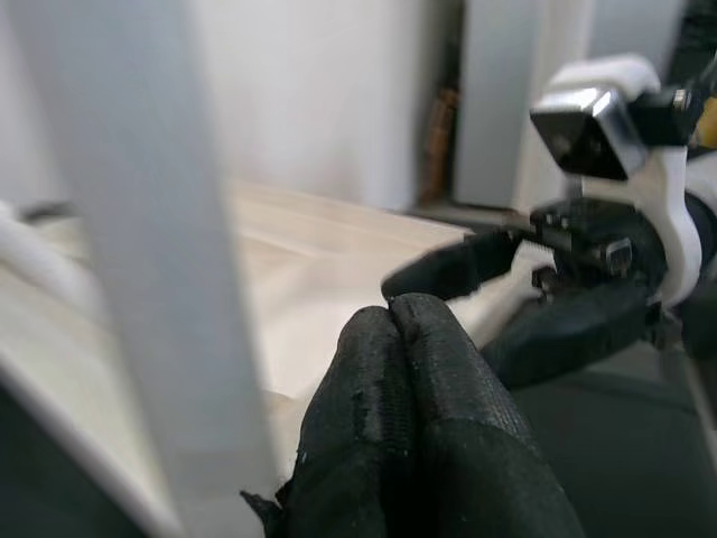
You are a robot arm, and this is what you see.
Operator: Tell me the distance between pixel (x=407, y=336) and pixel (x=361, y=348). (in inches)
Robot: The distance is about 0.4 inches.
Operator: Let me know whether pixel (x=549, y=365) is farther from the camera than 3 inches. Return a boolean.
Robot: True
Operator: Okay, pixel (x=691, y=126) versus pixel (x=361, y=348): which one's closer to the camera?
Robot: Pixel (x=361, y=348) is closer to the camera.
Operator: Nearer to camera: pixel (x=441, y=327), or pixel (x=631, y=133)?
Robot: Pixel (x=441, y=327) is closest.
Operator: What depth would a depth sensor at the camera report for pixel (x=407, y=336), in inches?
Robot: About 3.1 inches.
